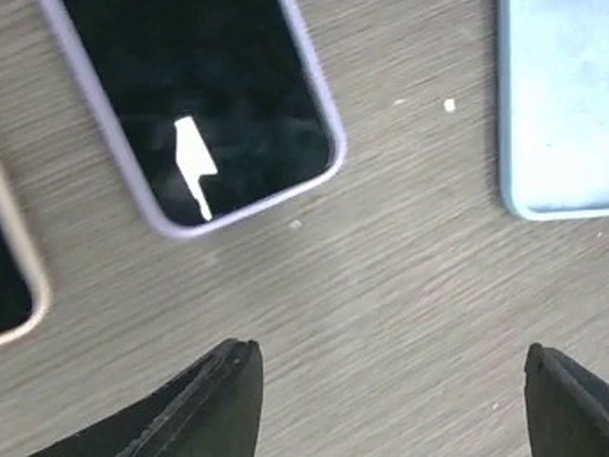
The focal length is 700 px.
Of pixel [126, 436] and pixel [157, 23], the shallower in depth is pixel [126, 436].
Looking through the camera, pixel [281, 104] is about 25.3 centimeters away.
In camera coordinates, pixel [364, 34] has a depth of 27.0 centimeters.
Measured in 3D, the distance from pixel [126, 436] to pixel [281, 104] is 17.4 centimeters.
